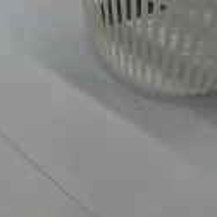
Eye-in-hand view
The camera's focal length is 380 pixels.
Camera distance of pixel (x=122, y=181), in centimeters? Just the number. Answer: 22
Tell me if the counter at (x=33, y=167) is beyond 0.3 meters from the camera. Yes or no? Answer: No.
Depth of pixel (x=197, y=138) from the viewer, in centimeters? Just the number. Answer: 24
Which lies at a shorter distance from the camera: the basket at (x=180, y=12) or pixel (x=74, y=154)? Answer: basket at (x=180, y=12)
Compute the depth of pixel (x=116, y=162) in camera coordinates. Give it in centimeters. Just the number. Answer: 23
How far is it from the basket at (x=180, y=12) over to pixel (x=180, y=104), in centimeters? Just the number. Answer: 8
